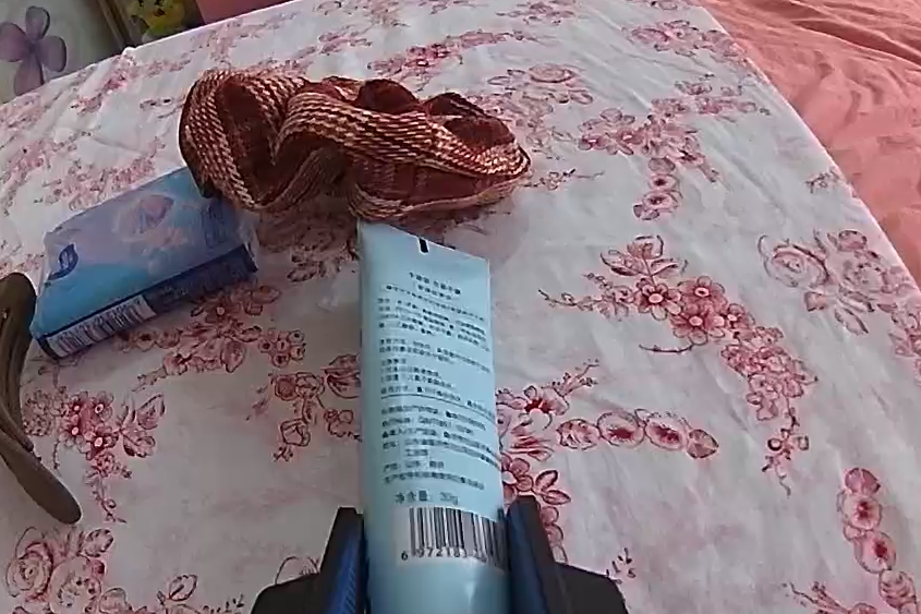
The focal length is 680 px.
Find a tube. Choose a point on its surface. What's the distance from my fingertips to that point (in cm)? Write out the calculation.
Where the fingertips would meet: pixel (445, 546), depth ~ 12.9 cm
Tube: pixel (433, 474), depth ~ 11.3 cm
Ahead = object depth - fingertip depth = 11.3 - 12.9 = -1.6 cm
Right of the fingertips ~ -0.2 cm
Down from the fingertips ~ -1.7 cm
Total distance = sqrt(ahead**2 + right**2 + down**2) = sqrt((-1.6)**2 + (-0.2)**2 + (-1.7)**2) = 2.3 cm
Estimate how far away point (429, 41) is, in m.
0.279
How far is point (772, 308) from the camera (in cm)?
15.3
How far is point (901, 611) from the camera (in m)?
0.101
